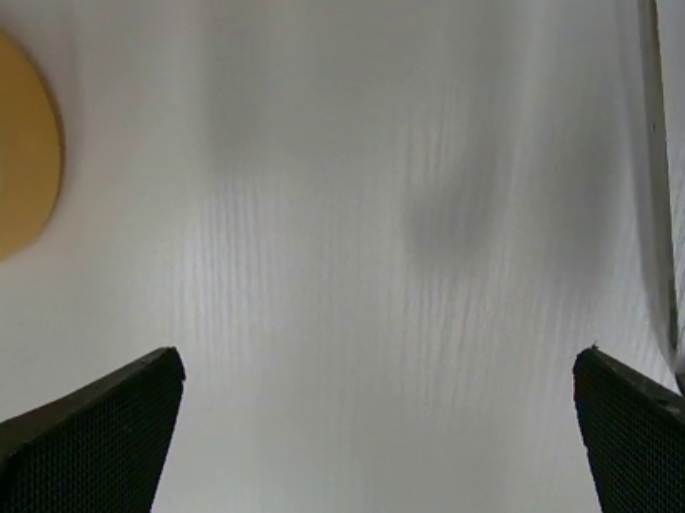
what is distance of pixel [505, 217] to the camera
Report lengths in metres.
0.237

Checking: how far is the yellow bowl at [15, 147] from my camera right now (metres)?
0.273

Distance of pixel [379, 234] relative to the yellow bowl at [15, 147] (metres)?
0.151

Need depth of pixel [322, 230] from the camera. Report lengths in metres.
0.263

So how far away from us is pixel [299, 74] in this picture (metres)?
0.254

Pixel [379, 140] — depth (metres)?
0.248

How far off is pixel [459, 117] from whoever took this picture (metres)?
0.236

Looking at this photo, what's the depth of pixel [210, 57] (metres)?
0.265

